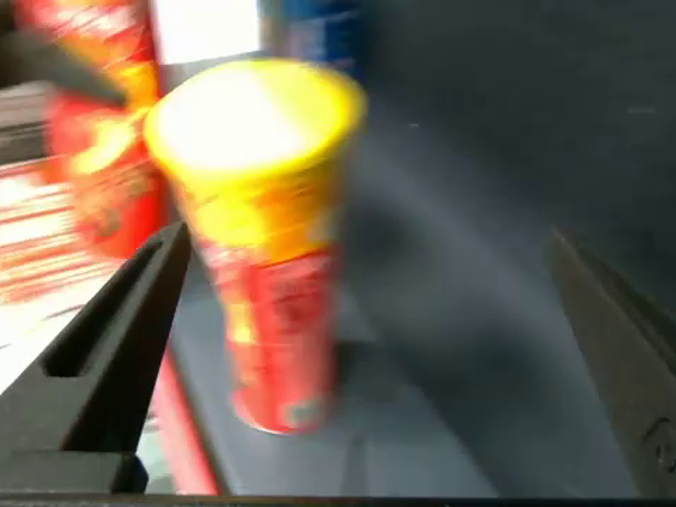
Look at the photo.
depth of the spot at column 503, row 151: 34.5 centimeters
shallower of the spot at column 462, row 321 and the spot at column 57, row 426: the spot at column 57, row 426
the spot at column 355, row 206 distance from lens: 45.8 centimeters
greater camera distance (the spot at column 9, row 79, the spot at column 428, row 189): the spot at column 428, row 189
